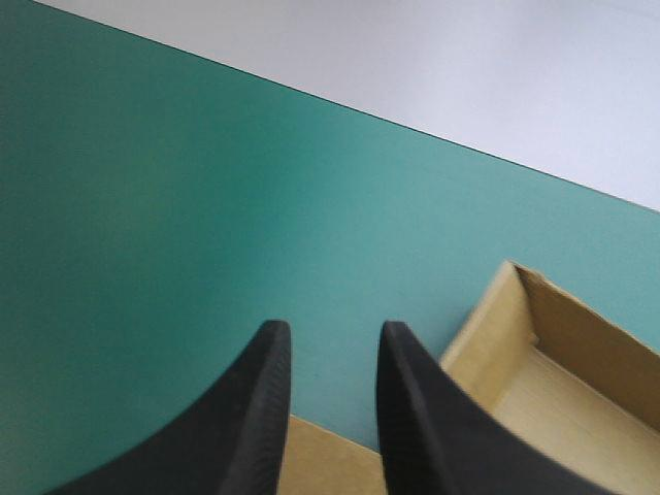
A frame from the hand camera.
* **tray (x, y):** (x=578, y=361)
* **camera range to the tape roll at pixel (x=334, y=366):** Not in the image
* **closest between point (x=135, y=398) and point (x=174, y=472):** Point (x=174, y=472)
